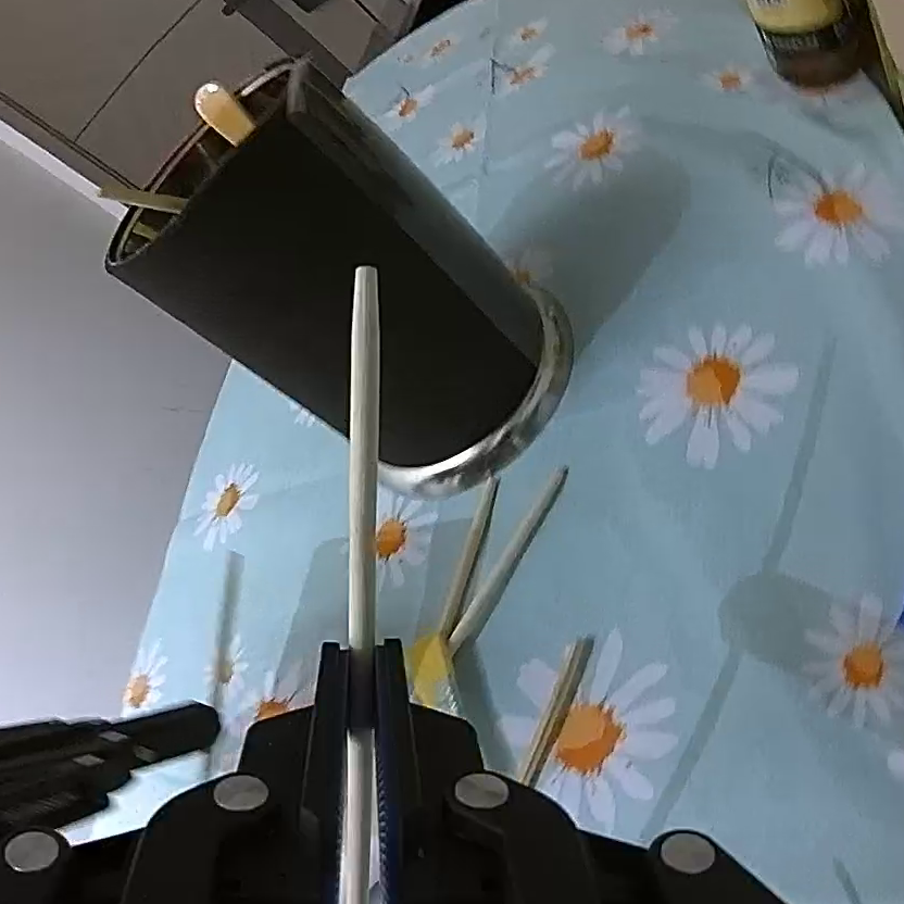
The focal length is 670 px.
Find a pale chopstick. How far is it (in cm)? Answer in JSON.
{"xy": [491, 590], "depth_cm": 24.5}
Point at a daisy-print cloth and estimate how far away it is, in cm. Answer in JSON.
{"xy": [751, 256], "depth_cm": 22.2}
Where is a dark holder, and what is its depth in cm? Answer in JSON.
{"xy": [280, 222], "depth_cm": 19.2}
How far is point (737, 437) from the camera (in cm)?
20.2
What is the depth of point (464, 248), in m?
0.235
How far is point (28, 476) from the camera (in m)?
1.376
